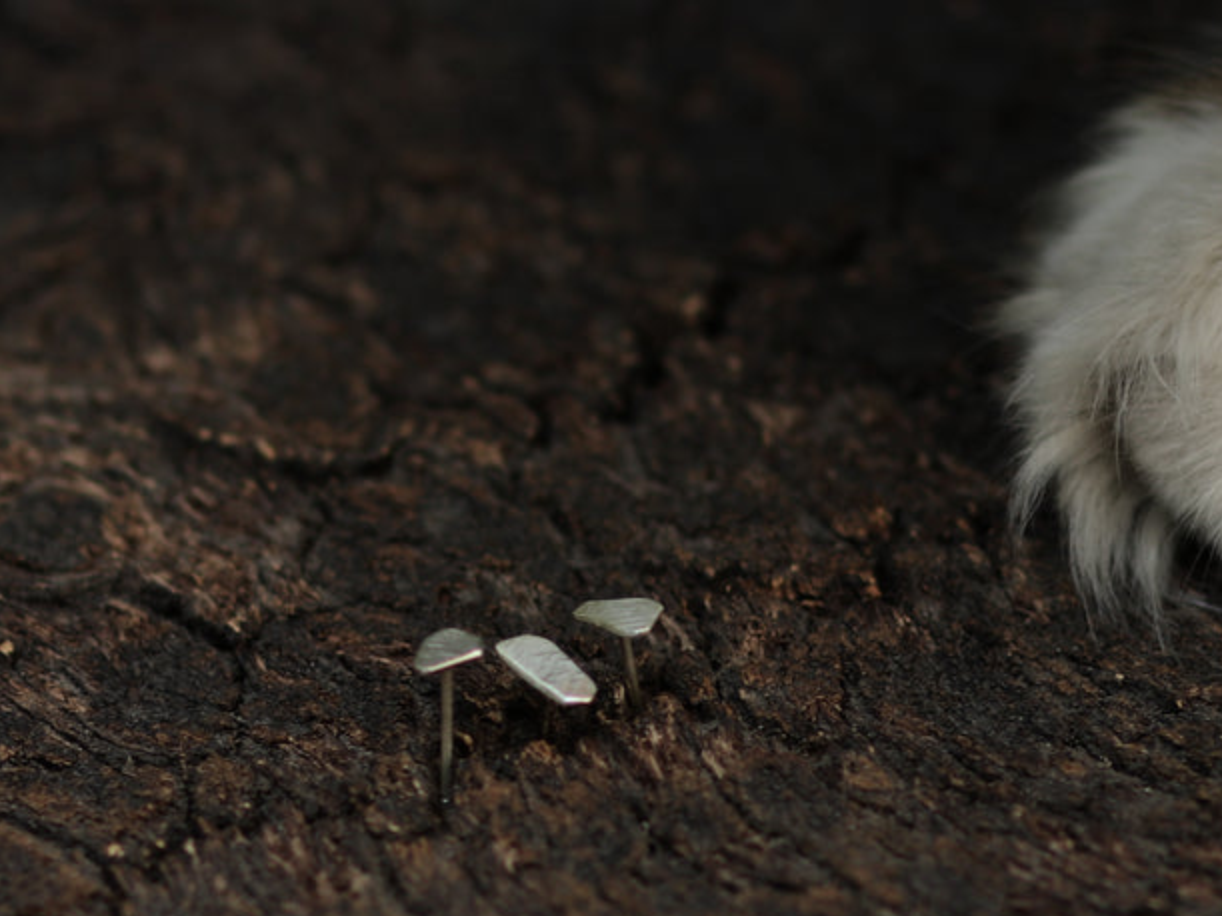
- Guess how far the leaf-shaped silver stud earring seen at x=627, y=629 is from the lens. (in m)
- about 0.154 m
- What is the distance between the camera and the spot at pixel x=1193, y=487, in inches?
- about 6.5 in
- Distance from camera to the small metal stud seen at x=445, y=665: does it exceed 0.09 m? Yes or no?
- yes
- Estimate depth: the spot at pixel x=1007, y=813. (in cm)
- about 14.8 cm
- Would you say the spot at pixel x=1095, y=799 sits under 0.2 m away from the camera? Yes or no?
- yes
